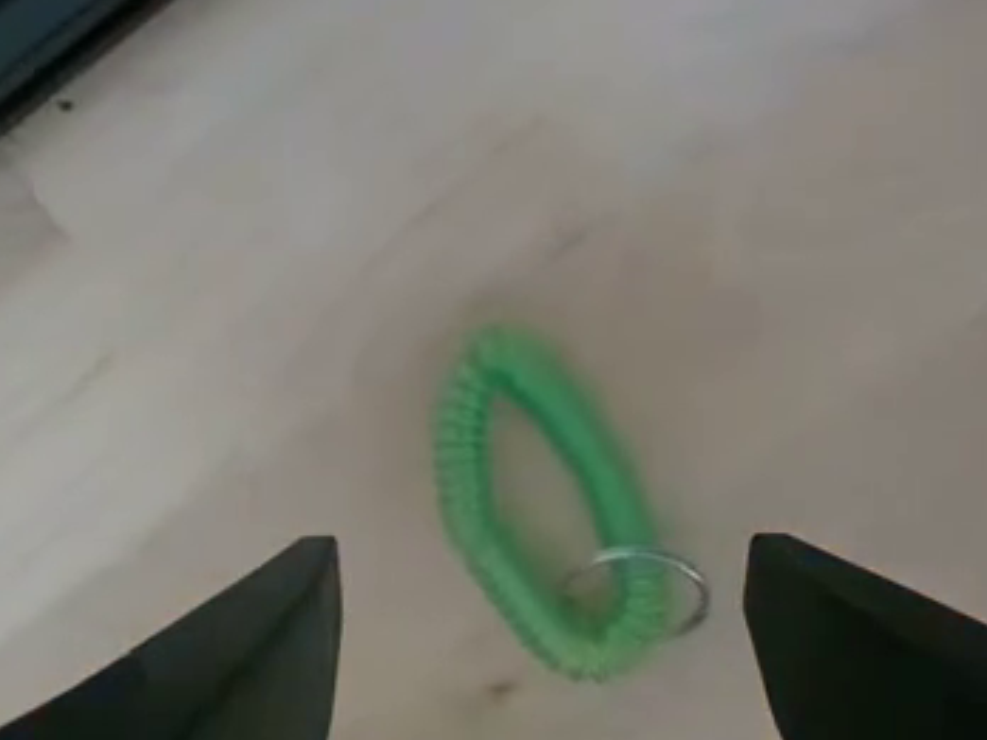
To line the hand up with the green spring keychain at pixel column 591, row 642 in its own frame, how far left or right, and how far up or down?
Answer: right 0.012 m / down 0.030 m
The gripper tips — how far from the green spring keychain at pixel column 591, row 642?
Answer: 0.044 m
